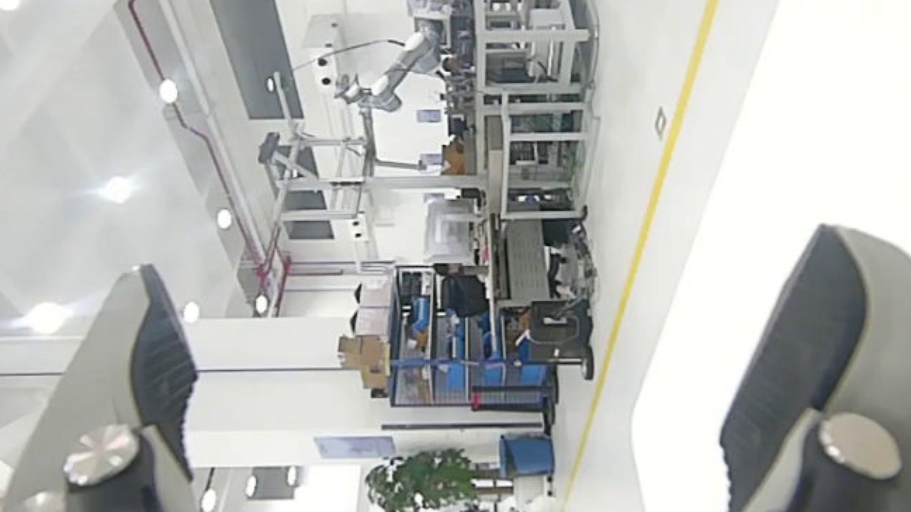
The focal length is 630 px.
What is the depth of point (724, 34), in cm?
224.6
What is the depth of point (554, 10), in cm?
437.9
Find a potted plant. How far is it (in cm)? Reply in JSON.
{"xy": [425, 485], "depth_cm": 625.2}
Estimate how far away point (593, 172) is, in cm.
433.8
